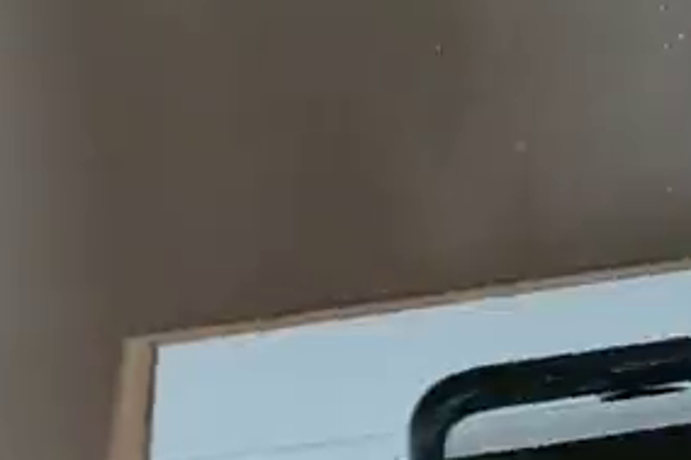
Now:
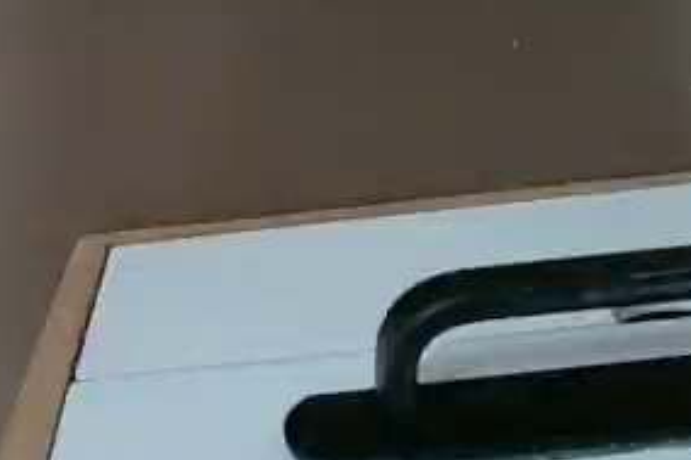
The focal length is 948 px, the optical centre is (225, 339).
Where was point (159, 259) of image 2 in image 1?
[200, 356]
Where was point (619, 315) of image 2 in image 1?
[605, 398]
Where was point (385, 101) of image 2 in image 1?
[392, 208]
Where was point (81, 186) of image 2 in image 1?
[130, 291]
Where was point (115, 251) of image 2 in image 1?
[160, 350]
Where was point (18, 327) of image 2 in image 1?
[74, 417]
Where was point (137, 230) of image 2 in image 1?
[174, 329]
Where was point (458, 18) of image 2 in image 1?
[452, 137]
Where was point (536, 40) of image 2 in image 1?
[520, 152]
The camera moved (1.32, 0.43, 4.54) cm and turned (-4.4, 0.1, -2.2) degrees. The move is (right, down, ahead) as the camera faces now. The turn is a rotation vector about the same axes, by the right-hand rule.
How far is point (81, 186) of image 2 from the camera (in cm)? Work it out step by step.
In image 1: (130, 291)
Lens distortion: small
With the camera's turn undone = (130, 291) rotated by (4.4, -0.1, 2.2) degrees = (131, 214)
Parallax in x = 131 - 81 = 50 px
Pixels from centre = 131 - 225 = -94 px
Depth = (focal length * move right - pixels from centre * move ahead) / parallax = (948 * 1.32 - (-94) * 4.54) / 50 = (1251.36 - (-426.76)) / 50 = 1678.12 / 50 = 33.6 cm
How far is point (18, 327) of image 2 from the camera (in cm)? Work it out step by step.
In image 1: (74, 417)
Lens distortion: small
With the camera's turn undone = (74, 417) rotated by (4.4, -0.1, 2.2) degrees = (71, 338)
Parallax in x = 71 - 18 = 53 px
Pixels from centre = 71 - 225 = -154 px
Depth = (focal length * move right - pixels from centre * move ahead) / parallax = (948 * 1.32 - (-154) * 4.54) / 53 = (1251.36 - (-699.16)) / 53 = 1950.52 / 53 = 36.8 cm
